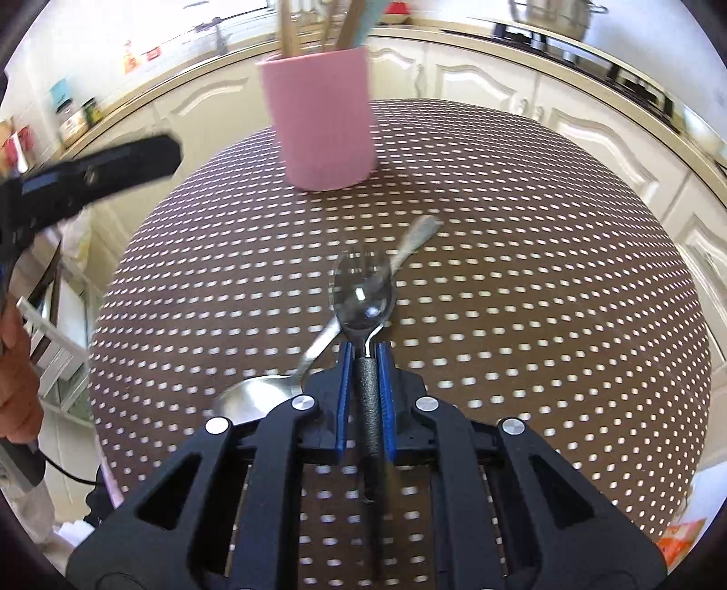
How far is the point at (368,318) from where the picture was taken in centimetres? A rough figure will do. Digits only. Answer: 13
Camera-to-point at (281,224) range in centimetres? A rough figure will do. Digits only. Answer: 19
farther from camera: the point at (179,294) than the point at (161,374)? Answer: yep
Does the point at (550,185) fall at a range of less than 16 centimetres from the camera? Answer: nope
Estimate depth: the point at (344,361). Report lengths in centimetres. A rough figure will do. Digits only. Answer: 10
